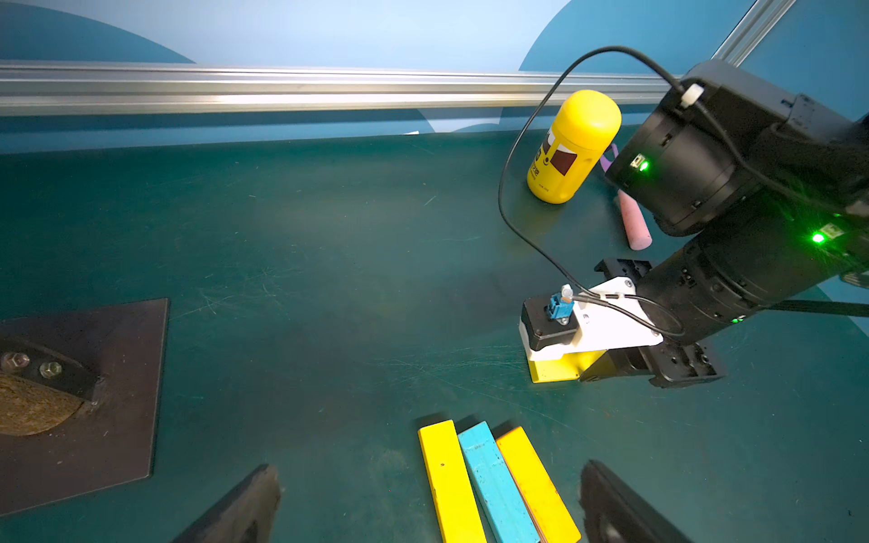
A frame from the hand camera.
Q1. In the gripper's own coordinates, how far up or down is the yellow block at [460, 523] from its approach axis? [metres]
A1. For the arm to point straight at the yellow block at [460, 523], its up/down shift in the end effector's frame is 0.16 metres down.

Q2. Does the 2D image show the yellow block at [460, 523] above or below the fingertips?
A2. The yellow block at [460, 523] appears below the fingertips in the 2D image.

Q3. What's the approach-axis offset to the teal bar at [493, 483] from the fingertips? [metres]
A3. 0.09 metres forward.

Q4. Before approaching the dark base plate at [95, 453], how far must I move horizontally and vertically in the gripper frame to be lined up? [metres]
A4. Shift 0.24 metres to the left and 0.11 metres down.

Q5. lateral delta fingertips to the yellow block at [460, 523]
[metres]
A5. Approximately 0.02 metres to the right.

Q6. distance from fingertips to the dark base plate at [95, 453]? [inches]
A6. About 11 inches straight-line.

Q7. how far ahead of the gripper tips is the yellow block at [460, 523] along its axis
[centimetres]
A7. Approx. 6 centimetres.

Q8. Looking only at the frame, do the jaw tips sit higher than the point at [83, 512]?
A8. Yes.

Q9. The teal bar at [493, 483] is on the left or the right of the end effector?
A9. I'm going with right.

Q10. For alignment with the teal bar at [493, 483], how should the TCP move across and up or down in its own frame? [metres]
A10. Aligning the claw with the teal bar at [493, 483] in the gripper's frame takes 0.05 metres to the right and 0.15 metres down.

